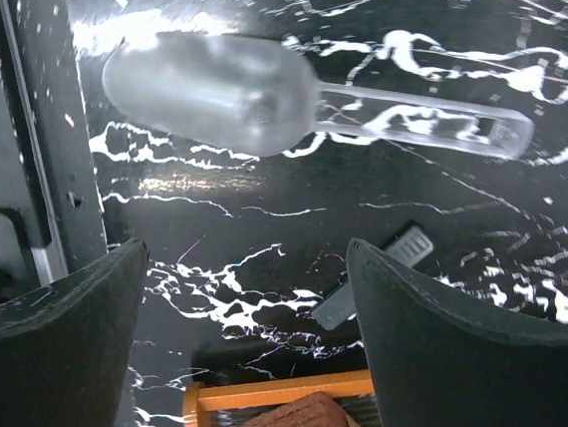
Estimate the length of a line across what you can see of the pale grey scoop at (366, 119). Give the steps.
True size ≈ 25.3 cm
Endpoints: (105, 64), (521, 153)
Size in pixels = sqrt((521 - 105)^2 + (153 - 64)^2) = 425 px
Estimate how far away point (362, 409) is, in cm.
31.7
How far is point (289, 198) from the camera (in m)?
0.253
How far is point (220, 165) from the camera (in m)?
0.244
